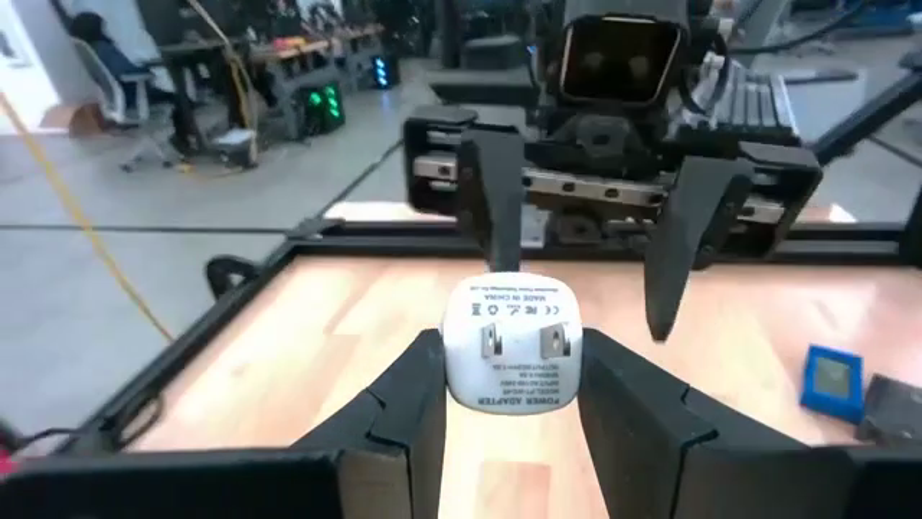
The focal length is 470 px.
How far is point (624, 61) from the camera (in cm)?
19.5
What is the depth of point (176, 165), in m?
4.18
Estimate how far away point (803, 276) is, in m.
0.49
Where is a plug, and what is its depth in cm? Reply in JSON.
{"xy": [510, 322], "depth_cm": 9.2}
